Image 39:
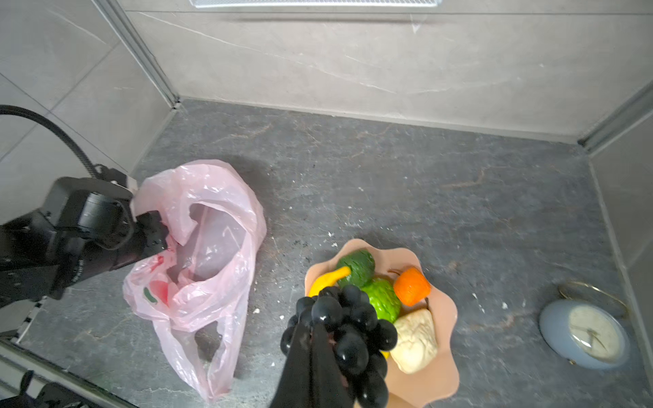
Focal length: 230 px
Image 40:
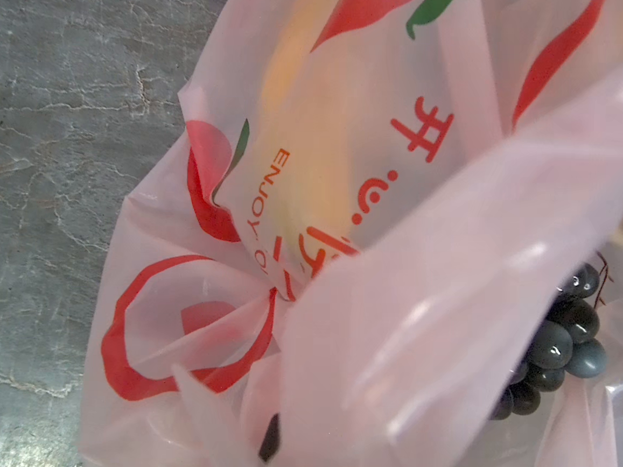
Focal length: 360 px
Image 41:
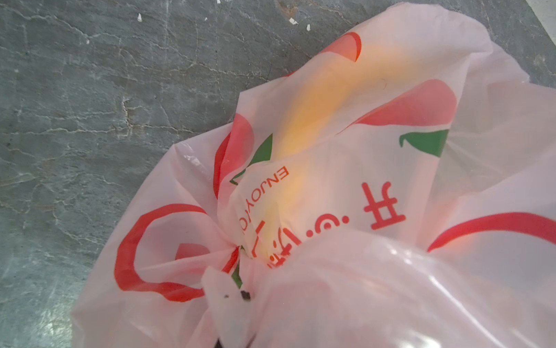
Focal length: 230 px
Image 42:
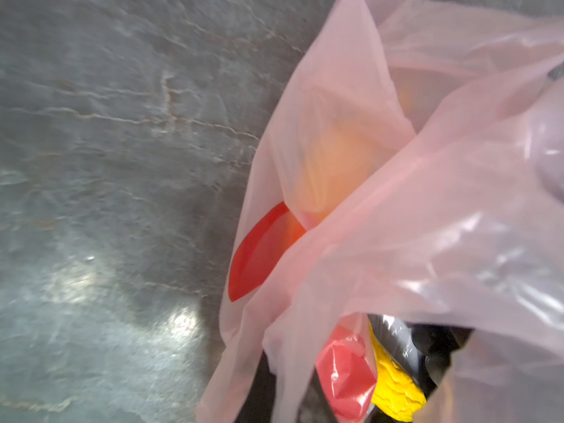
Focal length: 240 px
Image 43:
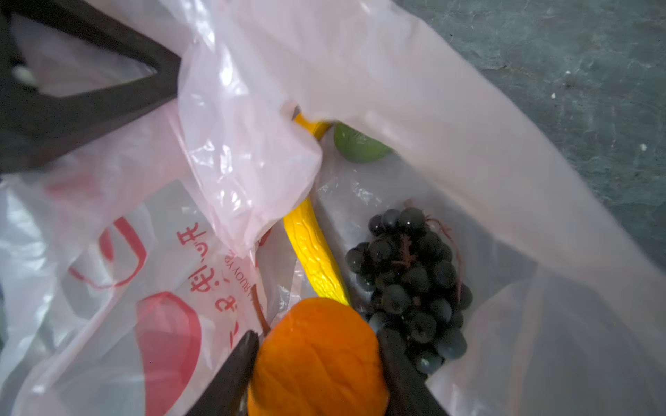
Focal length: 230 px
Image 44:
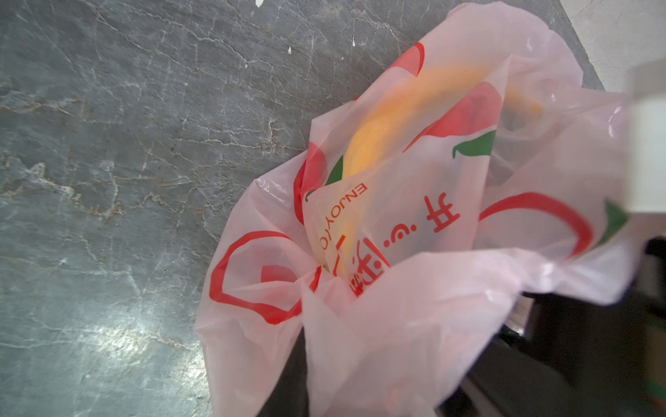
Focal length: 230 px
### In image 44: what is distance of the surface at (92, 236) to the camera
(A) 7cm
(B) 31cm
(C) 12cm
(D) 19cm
C

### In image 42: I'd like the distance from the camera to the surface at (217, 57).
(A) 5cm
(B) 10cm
B

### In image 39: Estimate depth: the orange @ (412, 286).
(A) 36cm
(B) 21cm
A

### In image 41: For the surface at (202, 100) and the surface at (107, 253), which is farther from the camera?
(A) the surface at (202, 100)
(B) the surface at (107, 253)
A

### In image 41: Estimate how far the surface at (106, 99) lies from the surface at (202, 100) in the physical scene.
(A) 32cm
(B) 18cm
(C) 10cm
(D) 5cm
D

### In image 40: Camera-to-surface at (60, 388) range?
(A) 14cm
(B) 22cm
A

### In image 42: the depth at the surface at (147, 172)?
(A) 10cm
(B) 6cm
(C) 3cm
A

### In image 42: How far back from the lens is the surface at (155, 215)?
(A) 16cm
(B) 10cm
B

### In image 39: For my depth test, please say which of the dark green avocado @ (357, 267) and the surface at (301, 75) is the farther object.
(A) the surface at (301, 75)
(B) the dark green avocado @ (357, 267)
A

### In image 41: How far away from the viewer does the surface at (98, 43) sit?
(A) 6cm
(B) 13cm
B

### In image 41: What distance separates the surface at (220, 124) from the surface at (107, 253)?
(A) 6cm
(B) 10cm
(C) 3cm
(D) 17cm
B

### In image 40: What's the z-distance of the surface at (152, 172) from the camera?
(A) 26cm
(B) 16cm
B

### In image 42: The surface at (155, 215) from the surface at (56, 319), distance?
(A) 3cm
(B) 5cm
B

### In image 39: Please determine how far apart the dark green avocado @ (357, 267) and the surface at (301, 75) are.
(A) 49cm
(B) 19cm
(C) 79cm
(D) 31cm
A

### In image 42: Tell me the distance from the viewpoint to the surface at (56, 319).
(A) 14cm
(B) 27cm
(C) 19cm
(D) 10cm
D

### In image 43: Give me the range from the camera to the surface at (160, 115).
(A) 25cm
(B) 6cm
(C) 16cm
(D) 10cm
D

